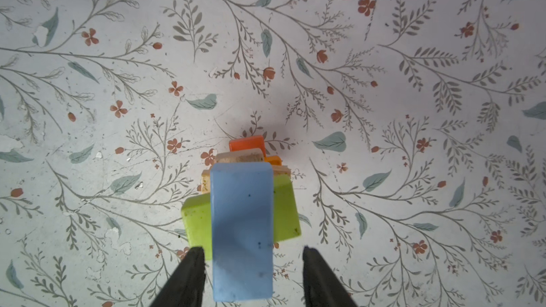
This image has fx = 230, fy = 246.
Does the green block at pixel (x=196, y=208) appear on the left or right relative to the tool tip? left
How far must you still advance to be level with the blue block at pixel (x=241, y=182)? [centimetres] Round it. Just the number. 2
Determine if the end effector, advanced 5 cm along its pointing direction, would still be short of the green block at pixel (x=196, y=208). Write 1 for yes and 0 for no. 0
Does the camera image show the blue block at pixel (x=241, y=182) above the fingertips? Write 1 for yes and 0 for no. 1
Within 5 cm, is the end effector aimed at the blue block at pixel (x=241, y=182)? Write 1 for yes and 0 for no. 1
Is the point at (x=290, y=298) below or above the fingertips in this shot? below
